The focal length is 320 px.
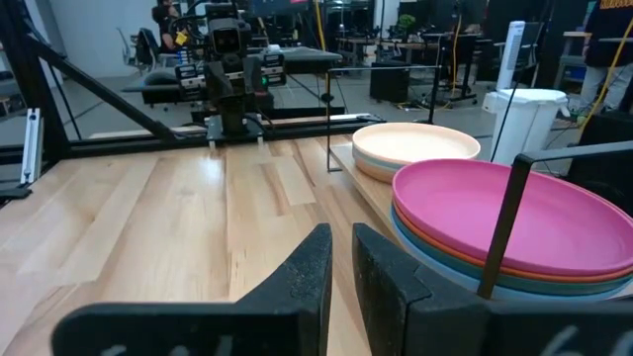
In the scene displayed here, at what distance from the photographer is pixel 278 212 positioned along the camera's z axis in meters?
0.46

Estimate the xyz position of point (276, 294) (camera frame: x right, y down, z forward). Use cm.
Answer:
(-0.7, 2.2, 6.0)

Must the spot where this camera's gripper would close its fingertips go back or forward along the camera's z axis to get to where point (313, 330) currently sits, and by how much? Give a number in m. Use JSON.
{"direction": "back", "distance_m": 0.057}

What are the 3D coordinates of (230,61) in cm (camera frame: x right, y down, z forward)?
(-14.4, -20.2, 54.4)

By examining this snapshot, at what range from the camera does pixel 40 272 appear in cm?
35.1

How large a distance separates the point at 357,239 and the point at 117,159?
2.255 ft

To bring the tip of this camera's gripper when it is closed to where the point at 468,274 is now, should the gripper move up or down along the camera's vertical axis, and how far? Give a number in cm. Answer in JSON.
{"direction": "down", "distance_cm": 4.9}

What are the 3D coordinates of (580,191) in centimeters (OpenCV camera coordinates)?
(26.2, 1.1, 31.3)

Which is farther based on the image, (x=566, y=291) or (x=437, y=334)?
(x=566, y=291)

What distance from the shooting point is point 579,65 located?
3.29m

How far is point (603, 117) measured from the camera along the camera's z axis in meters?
1.78

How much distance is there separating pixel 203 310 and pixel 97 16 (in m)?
5.21

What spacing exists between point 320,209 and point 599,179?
197.1 centimetres

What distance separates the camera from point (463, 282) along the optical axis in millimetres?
234

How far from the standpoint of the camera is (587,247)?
0.26 metres

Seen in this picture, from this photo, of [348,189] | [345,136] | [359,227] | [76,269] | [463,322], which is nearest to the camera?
[463,322]

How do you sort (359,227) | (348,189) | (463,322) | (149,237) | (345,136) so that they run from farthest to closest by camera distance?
(345,136) → (348,189) → (149,237) → (359,227) → (463,322)

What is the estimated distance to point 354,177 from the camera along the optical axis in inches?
18.22

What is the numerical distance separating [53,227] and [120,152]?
0.27 metres

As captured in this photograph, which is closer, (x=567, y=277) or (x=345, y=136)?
(x=567, y=277)

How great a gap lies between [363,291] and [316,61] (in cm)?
114.4

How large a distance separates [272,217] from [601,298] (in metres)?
0.35

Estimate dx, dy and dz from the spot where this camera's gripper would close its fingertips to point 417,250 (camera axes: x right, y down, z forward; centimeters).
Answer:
(7.4, 3.9, 15.3)

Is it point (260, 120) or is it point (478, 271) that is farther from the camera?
point (260, 120)

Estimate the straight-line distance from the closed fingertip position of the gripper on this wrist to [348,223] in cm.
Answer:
32.7

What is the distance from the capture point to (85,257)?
372 mm

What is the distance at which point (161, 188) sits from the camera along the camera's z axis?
525 mm
